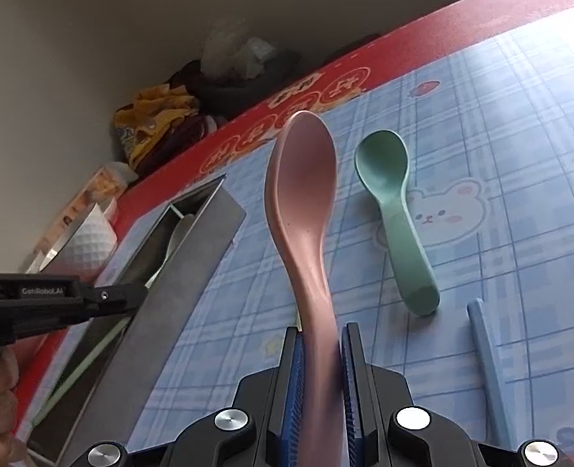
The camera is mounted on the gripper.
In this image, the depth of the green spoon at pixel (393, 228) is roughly 19.2 centimetres.
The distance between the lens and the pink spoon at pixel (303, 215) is 13.9 centimetres.
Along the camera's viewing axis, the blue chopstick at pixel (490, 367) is 12.5 centimetres out.
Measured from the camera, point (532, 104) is 21.8 centimetres away.
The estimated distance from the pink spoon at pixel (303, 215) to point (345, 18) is 123.7 centimetres.
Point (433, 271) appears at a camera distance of 18.3 centimetres.
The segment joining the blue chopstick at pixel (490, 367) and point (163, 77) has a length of 148.8 centimetres.
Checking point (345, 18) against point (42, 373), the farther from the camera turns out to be point (345, 18).
